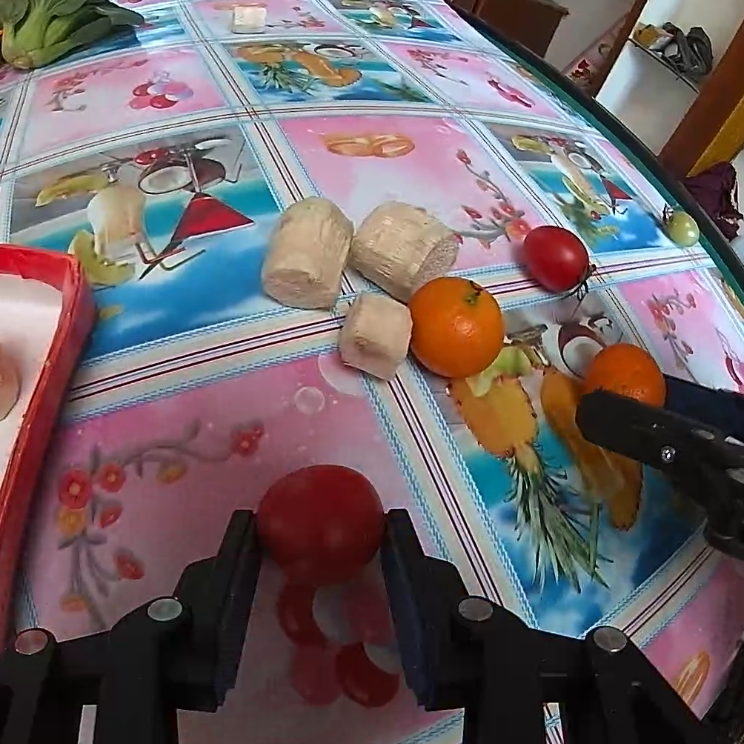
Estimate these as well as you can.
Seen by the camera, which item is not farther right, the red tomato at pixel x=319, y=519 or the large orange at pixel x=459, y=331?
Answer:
The red tomato
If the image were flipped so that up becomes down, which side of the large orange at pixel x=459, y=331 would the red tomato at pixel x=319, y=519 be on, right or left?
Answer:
Left
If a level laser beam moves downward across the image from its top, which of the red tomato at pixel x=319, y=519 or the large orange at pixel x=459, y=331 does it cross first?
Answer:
The large orange
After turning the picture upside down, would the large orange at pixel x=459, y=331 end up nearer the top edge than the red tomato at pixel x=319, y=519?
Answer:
No
